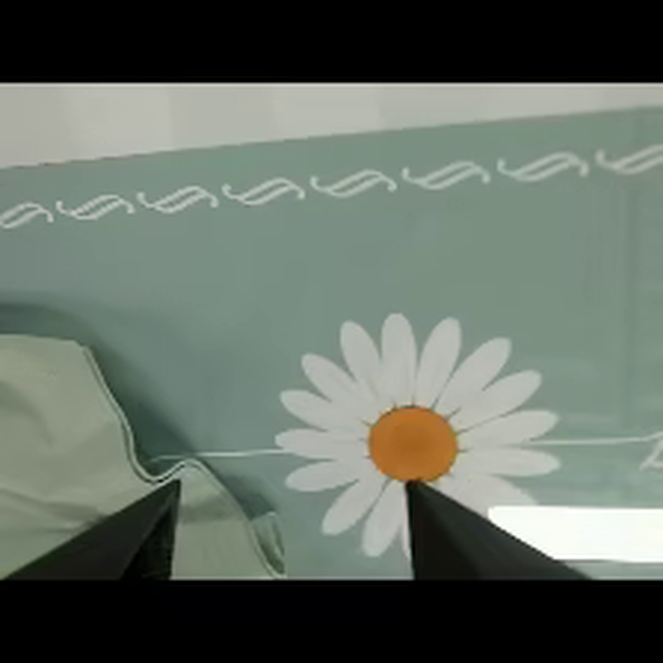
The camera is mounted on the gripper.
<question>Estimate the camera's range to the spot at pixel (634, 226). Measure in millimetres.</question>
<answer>259 mm</answer>
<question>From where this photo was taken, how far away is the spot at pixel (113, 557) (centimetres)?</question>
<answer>13.9 cm</answer>
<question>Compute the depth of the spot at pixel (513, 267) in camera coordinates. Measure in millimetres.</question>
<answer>269 mm</answer>
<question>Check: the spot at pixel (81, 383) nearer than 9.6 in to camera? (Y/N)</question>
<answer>N</answer>
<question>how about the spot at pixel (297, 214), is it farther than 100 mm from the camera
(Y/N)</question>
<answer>Y</answer>
